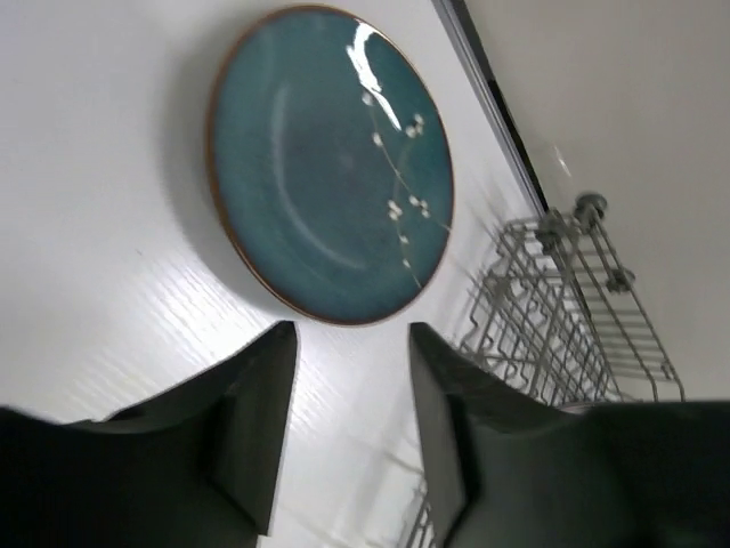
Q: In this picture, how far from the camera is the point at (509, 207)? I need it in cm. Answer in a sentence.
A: From the viewpoint of this photo, the point at (509, 207) is 48.9 cm away.
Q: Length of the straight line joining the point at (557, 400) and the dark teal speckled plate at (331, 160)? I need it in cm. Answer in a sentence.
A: The real-world distance between the point at (557, 400) and the dark teal speckled plate at (331, 160) is approximately 42.2 cm.
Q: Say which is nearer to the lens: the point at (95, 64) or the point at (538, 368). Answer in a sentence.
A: Checking the point at (95, 64) against the point at (538, 368), the one with less depth is the point at (95, 64).
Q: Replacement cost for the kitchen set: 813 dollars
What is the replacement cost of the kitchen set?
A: 813 dollars
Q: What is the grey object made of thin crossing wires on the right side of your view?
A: It is a metal wire rack.
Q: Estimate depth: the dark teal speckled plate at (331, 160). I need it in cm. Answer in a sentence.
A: The dark teal speckled plate at (331, 160) is at a depth of 31.7 cm.
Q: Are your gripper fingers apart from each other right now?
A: Yes, there is an open gap between the two fingers.
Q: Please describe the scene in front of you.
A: A round teal plate with a brown rim and a pattern of small white blossoms lies on a pale surface. To the right is a metal wire rack, near a dark strip along the edge of the surface. Two dark gripper fingers reach in from the bottom of the view.
